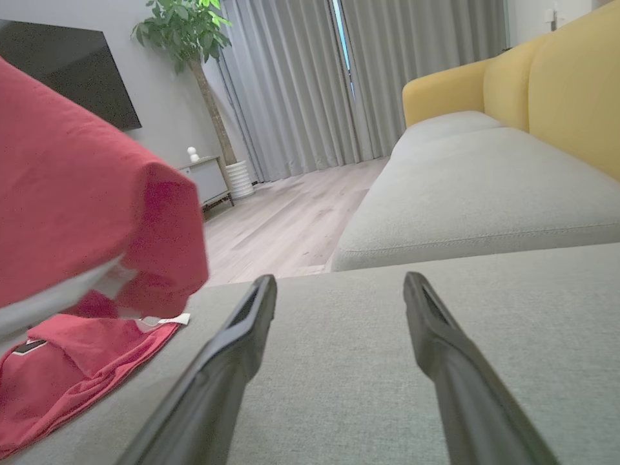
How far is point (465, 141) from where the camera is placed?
3.761 ft

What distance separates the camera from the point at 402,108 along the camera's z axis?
3315 millimetres

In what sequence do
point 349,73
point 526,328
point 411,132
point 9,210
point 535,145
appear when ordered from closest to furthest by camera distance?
point 9,210, point 526,328, point 535,145, point 411,132, point 349,73

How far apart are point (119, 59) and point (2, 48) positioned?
891 millimetres

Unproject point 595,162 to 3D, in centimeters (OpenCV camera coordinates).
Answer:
(66.4, -16.6, 68.9)

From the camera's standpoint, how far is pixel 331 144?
371.0cm

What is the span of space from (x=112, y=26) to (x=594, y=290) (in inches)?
135.78

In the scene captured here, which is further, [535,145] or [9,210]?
[535,145]

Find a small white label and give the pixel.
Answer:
(170, 320)

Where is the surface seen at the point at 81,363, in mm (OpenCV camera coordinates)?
(-234, 135, 330)

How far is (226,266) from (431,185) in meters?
1.238

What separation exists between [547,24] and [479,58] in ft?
4.143

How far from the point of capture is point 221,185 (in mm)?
3044

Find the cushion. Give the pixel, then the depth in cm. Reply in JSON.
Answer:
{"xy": [568, 361], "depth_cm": 19.4}

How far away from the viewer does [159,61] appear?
3049 millimetres

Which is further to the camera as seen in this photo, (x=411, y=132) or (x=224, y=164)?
(x=224, y=164)

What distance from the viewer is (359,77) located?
3.361 metres

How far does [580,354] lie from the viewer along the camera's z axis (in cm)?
19.7

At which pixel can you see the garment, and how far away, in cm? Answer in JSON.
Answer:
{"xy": [39, 194], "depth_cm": 18.2}

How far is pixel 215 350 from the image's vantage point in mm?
75
